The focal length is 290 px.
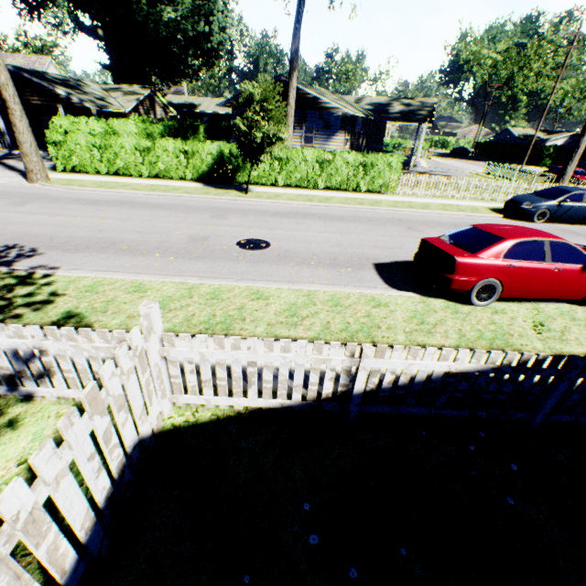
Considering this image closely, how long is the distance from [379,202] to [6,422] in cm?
1605

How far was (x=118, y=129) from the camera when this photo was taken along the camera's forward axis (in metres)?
20.2

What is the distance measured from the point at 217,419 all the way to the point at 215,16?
45.8 m

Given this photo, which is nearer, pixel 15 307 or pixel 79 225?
pixel 15 307

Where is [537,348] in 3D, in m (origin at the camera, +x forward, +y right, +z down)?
(5.54, 4.63, 1.05)

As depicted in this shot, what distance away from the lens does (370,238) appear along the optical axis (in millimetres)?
10820

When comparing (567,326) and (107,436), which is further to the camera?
(567,326)

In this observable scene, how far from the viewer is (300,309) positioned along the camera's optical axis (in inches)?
245

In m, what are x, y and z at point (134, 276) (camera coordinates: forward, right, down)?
(7.00, -3.80, -0.40)

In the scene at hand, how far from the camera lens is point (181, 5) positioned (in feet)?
94.0

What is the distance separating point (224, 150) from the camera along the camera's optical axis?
1758 centimetres

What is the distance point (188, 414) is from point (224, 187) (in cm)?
1524

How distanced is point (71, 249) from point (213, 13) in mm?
37814

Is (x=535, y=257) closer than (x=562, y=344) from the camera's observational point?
No

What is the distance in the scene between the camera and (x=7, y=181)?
48.8 feet

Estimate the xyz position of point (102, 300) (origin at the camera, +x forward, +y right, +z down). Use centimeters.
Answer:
(601, -391, 16)

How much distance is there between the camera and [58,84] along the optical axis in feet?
73.2

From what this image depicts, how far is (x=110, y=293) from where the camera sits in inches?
247

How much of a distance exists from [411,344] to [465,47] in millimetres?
104371

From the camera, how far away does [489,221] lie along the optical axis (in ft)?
46.9

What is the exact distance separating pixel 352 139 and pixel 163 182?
18250 millimetres

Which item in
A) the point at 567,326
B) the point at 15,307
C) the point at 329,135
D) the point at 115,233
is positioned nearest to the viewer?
the point at 15,307

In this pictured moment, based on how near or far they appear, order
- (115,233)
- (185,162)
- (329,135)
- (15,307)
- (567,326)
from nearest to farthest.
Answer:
(15,307), (567,326), (115,233), (185,162), (329,135)
